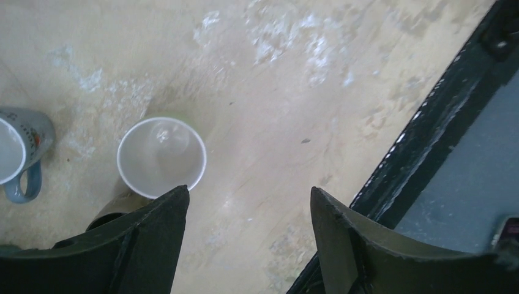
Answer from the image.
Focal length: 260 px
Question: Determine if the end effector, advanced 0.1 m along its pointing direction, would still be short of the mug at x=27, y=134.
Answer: No

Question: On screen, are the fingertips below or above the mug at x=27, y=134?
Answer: Below

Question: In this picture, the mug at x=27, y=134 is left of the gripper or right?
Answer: left

